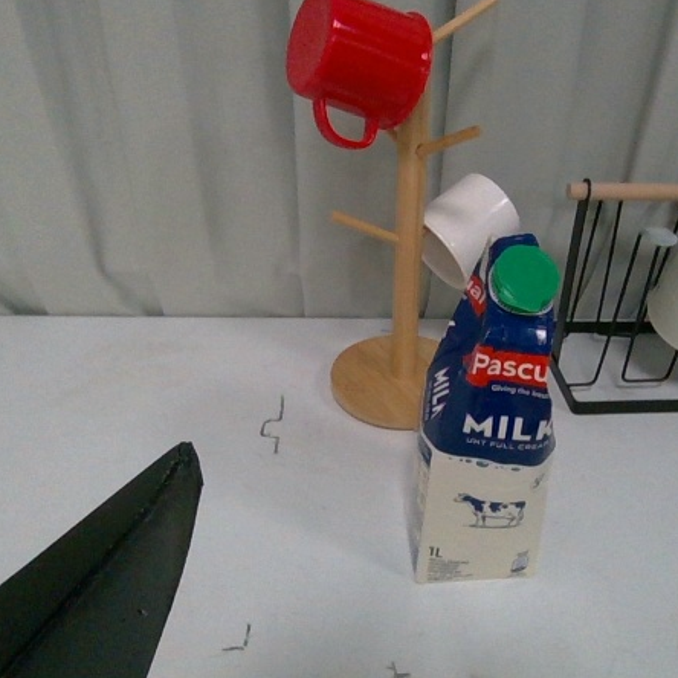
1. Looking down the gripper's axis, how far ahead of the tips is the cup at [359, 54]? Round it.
Roughly 12 inches.
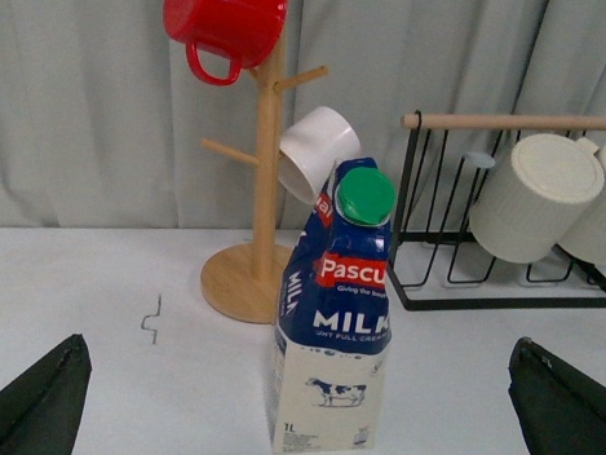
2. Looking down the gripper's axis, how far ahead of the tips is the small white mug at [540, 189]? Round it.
Roughly 12 inches.
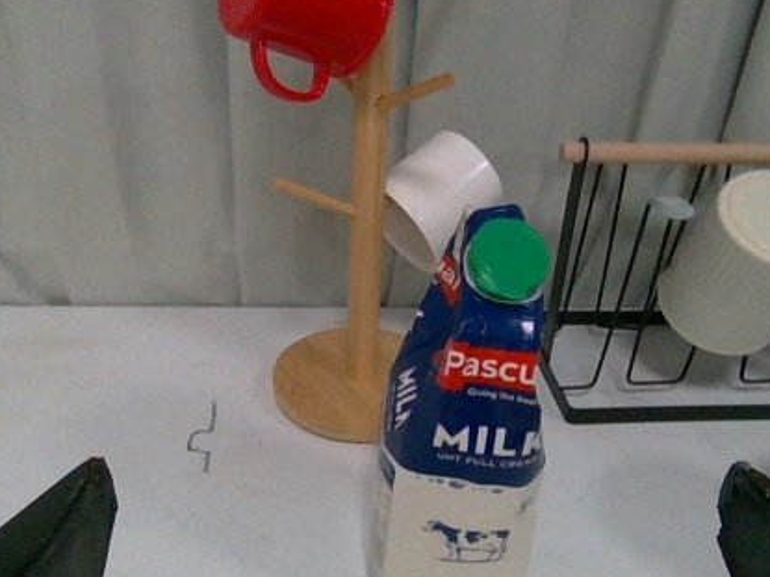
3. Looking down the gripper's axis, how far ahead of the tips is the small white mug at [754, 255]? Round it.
Roughly 12 inches.
